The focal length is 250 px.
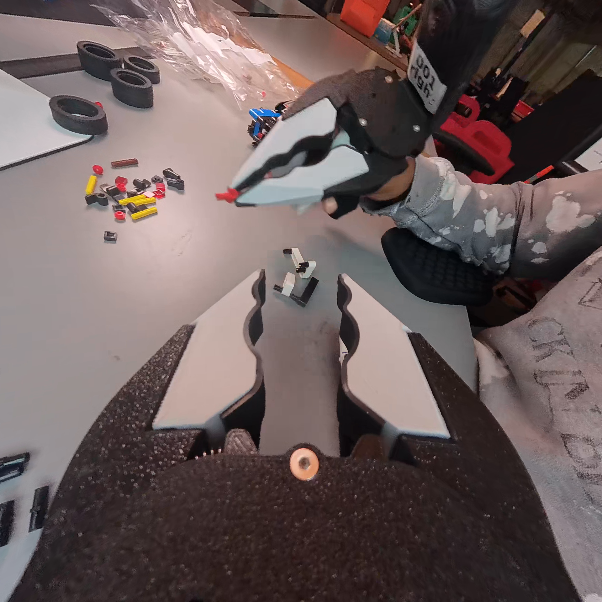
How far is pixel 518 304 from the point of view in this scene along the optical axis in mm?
993

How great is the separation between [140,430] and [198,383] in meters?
0.017

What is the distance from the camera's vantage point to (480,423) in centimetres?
6.4

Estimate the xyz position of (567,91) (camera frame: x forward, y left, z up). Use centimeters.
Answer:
(92.4, -97.5, 76.8)

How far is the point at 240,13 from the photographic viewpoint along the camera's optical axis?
644 millimetres

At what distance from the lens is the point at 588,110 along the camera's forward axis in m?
0.784

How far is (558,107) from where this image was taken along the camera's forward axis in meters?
0.907

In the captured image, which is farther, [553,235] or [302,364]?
[553,235]

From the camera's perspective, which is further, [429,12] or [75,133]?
[75,133]

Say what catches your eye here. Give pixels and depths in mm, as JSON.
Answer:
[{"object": "red pin", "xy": [224, 195], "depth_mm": 183}, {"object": "plastic bag", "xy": [211, 55], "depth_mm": 399}, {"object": "dark toy car build", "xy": [260, 125], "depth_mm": 343}]

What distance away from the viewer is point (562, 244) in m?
0.299

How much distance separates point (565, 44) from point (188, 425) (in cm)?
719.6

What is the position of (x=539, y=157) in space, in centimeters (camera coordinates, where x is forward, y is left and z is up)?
(82.5, -77.8, 46.7)

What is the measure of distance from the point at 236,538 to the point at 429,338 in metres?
0.290

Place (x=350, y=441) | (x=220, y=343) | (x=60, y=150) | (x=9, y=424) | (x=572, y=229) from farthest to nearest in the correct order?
1. (x=572, y=229)
2. (x=60, y=150)
3. (x=350, y=441)
4. (x=9, y=424)
5. (x=220, y=343)

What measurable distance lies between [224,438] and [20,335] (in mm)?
167

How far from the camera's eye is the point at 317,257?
0.949 feet

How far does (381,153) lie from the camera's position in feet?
0.634
